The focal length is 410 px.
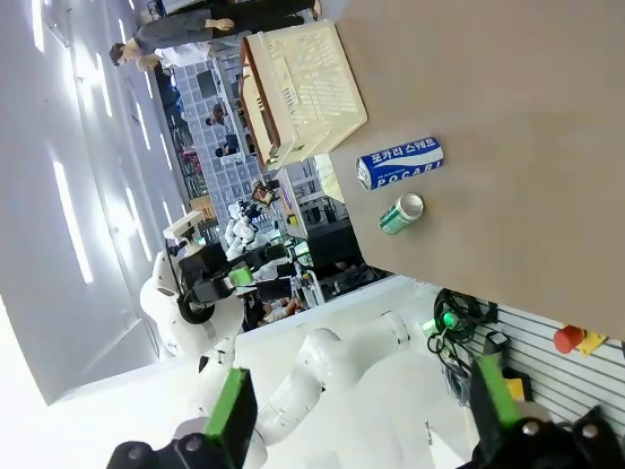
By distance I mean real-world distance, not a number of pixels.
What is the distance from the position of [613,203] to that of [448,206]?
0.32 m

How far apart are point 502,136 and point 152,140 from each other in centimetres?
546.3

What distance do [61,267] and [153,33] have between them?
173.4 cm

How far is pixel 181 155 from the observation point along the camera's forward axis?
532.6cm

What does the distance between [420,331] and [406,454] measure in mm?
1476

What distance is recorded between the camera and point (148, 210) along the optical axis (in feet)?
16.56

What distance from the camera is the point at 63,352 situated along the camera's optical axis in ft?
6.99

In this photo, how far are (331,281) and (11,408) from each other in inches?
100.09

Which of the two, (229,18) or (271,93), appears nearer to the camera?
(271,93)

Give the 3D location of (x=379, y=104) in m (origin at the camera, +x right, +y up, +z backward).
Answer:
(0.123, 0.245, -0.738)

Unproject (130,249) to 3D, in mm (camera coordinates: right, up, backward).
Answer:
(-1987, -152, -4178)

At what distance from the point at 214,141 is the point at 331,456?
14.686 feet

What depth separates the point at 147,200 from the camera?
511.1cm

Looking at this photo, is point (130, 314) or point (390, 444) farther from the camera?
point (130, 314)

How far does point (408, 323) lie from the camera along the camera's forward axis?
3.239ft

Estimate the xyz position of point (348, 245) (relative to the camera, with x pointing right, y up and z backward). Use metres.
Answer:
(0.268, -0.083, -3.038)

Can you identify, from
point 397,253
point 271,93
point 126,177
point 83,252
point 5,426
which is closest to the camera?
point 271,93

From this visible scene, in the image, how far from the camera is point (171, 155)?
5.29 meters

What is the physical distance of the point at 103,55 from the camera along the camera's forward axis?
15.010ft

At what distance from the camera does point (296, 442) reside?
1922mm

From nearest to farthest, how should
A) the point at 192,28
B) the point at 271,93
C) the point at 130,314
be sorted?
the point at 271,93 < the point at 192,28 < the point at 130,314

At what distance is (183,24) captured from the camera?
8.037 feet

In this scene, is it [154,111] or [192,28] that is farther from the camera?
[154,111]
